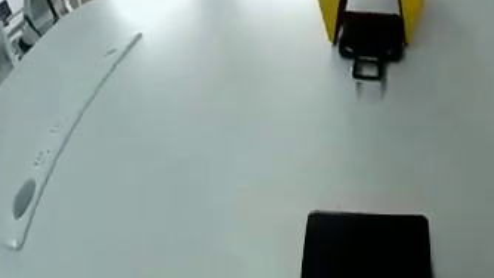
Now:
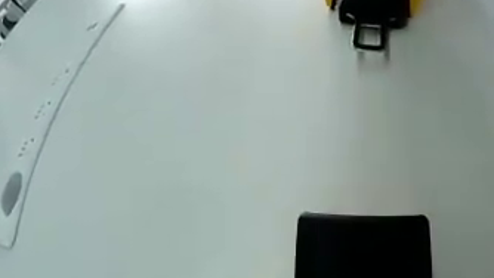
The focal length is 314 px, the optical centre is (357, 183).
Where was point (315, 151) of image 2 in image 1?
[319, 169]
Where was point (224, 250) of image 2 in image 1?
[230, 259]
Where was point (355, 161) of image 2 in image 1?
[356, 177]
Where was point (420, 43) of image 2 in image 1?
[416, 72]
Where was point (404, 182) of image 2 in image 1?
[403, 195]
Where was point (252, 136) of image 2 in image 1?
[259, 156]
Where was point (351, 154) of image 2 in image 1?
[352, 171]
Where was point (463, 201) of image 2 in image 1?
[460, 212]
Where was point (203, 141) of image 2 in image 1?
[213, 159]
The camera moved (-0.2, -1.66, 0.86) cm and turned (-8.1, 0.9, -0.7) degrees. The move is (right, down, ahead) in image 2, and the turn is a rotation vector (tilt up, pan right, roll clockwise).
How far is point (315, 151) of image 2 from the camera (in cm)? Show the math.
Match in image 1: (319, 169)
Lens distortion: small
Corrected for the turn = (319, 169) rotated by (8.1, -0.9, 0.7) degrees = (314, 123)
Shift in y = 123 − 151 = -28 px
Pixels from centre = 123 − 183 = -60 px
Depth = (focal length × move down − pixels from centre × move ahead) / shift = (314 × (-1.66) − (-60) × 0.86) / (-28) = (-521.24 − (-51.6)) / (-28) = -469.64 / (-28) = 16.8 cm
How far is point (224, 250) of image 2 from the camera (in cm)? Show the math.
Match in image 1: (230, 259)
Lens distortion: too large to triangulate
Estimated depth ≈ 14.4 cm
